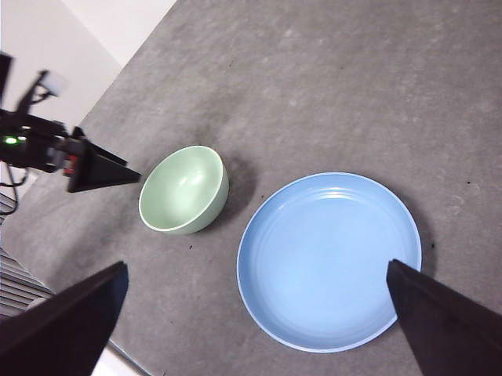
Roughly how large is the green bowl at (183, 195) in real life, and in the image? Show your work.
Physical size ~ 13.8 cm
Opposite edges: (140, 214), (226, 171)
Apparent size = sqrt((226 - 140)**2 + (214 - 171)**2) = 96 px
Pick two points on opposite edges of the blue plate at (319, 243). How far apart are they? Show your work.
Physical size ~ 19.7 cm
Opposite edges: (286, 345), (366, 178)
Apparent size = sqrt((366 - 286)**2 + (345 - 178)**2) = 185 px
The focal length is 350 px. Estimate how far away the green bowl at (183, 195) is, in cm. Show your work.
Distance from the camera = focal length * physical size / apparent size = 350 * 13.8 / 96 = 50.3 cm
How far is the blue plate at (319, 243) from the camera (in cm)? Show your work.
Distance from the camera = focal length * physical size / apparent size = 350 * 19.7 / 185 = 37.3 cm
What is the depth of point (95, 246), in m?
0.57
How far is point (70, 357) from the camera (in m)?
0.09
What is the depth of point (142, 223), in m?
0.56
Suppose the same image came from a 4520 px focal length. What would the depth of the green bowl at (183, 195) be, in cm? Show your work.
Distance from the camera = focal length * physical size / apparent size = 4520 * 13.8 / 96 = 649.8 cm
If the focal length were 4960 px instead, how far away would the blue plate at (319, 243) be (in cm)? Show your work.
Distance from the camera = focal length * physical size / apparent size = 4960 * 19.7 / 185 = 528.2 cm
